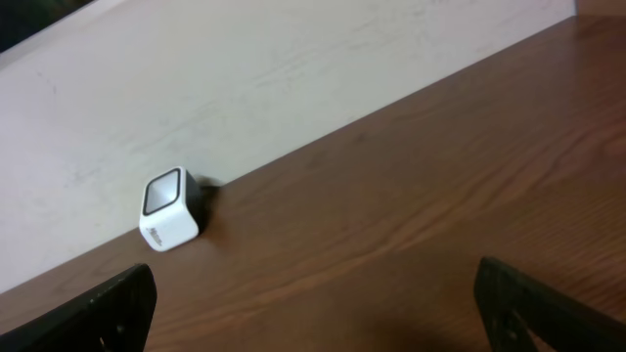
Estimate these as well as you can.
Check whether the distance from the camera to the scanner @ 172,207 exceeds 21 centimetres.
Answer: yes
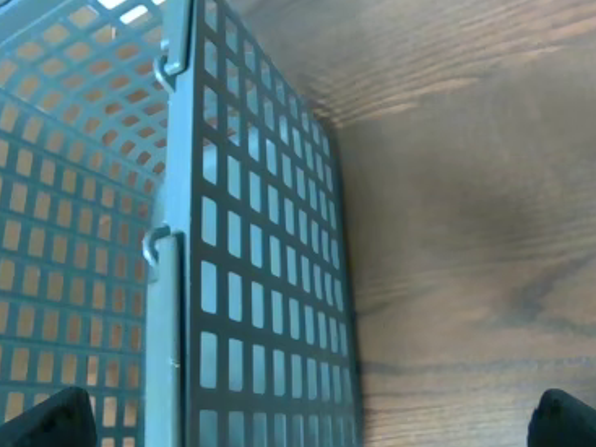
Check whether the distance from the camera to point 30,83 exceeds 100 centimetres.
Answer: no
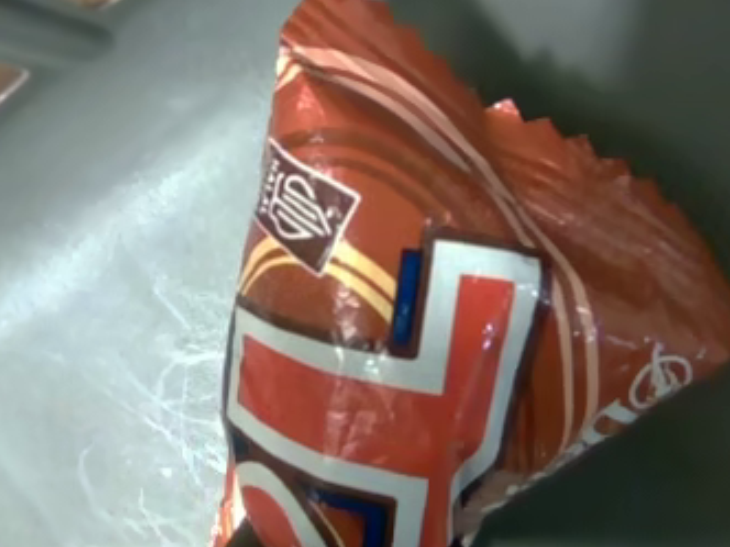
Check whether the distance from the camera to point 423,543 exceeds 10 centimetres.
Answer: no
